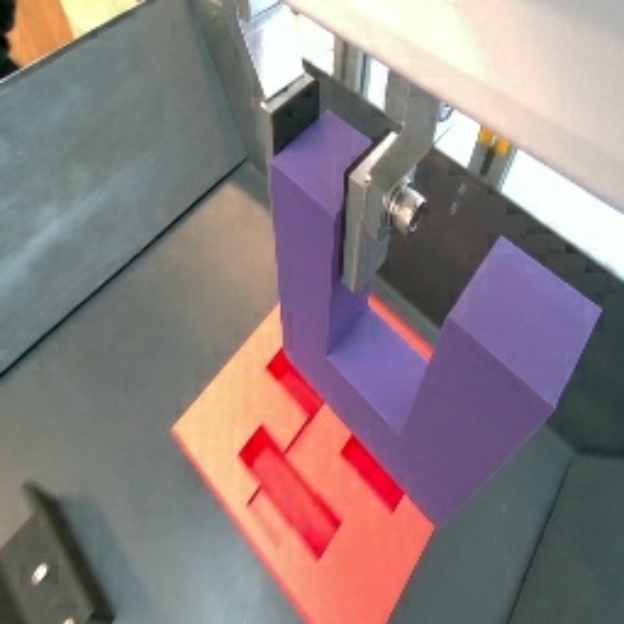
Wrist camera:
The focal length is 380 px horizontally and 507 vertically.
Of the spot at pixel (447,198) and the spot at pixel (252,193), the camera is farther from the spot at pixel (252,193).
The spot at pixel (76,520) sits 38.8 cm from the camera.
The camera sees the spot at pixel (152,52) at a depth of 53.9 cm.
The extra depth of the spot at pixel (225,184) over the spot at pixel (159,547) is 21.4 cm.
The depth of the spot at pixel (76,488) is 40.2 cm.
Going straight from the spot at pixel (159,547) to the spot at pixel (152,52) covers 48.9 cm.
